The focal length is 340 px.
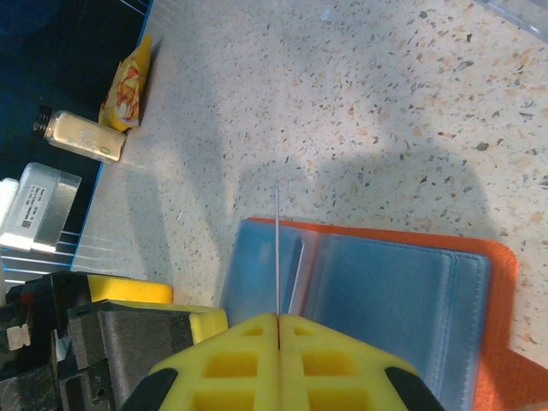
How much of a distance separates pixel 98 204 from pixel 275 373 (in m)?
0.520

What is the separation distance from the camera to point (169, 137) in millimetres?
351

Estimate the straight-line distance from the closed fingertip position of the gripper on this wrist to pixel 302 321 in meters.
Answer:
0.012

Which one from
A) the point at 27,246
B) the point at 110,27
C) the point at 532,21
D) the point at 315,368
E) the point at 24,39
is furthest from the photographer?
the point at 110,27

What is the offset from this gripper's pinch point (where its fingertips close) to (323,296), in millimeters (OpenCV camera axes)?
(19, 3, 49)

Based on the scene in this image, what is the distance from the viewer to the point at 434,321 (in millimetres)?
108

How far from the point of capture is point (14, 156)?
52.8cm

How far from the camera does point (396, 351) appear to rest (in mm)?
114

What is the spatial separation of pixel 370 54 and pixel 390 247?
104 mm

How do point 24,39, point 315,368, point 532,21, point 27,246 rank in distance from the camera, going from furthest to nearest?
point 24,39, point 27,246, point 532,21, point 315,368

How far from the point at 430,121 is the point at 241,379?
12.3cm

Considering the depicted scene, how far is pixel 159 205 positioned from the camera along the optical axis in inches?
12.80

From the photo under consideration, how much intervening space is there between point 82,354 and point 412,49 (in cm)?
19.0

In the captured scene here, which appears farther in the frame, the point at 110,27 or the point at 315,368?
the point at 110,27

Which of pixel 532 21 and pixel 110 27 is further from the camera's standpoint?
pixel 110 27

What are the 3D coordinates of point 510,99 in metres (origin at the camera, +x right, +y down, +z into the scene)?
(0.083, -0.038, 0.116)

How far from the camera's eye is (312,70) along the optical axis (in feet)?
0.664

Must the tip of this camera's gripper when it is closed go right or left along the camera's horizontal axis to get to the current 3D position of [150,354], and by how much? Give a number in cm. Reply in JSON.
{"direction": "left", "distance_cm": 5.3}

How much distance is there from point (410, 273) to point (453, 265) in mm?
14

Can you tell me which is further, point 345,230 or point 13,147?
point 13,147

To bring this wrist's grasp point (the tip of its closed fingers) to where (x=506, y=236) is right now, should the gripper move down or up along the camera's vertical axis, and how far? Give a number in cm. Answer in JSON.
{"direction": "up", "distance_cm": 2.6}

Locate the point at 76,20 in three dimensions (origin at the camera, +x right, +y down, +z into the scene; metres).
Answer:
(-0.340, -0.323, 0.568)

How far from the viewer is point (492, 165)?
115mm

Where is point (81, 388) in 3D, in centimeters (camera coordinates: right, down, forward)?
(-7.5, 7.0, 12.9)

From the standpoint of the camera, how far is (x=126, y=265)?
352 mm

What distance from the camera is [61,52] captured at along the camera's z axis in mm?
558

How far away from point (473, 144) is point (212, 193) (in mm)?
179
